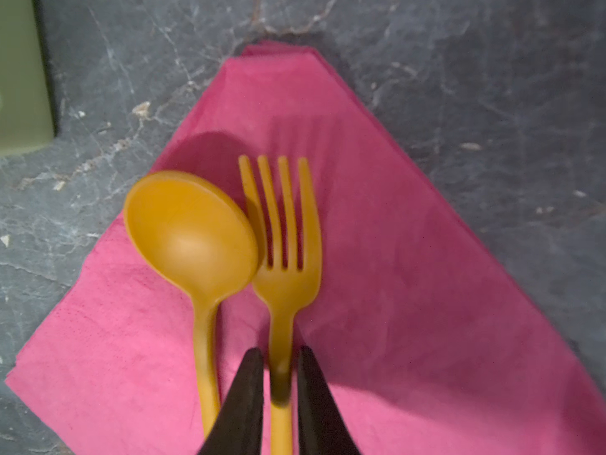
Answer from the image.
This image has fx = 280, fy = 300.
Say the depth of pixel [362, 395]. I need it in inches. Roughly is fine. The camera is 4 inches from pixel [362, 395].
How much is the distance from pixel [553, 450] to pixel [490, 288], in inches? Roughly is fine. Roughly 2 inches in a straight line.
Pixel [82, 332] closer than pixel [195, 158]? no
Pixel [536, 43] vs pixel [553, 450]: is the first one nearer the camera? yes
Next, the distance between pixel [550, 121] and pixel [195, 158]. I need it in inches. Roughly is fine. Somewhere around 4 inches.
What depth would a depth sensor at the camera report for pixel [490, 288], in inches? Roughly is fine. About 3 inches.
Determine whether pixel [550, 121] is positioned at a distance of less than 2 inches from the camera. no
